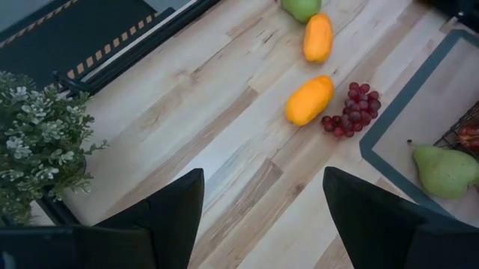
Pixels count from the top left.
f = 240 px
<question>The arm sets a ruler down so it separates the green pear located at (447, 167) from the red fruit located at (364, 88). Which side of the ruler is the green pear located at (447, 167) on in the image, right or left? Answer in JSON.</question>
<answer>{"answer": "right"}</answer>
<question>Suppose the image is rotated 180 degrees. Which of the red fruit located at (364, 88) or the green pear located at (447, 167) would end up nearer the bottom edge? Answer in JSON.</question>
<answer>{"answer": "the red fruit"}</answer>
<question>To move the red fruit located at (364, 88) farther from the frame's centre, would a left or right pan of the camera help? Answer in JSON.</question>
<answer>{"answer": "left"}</answer>
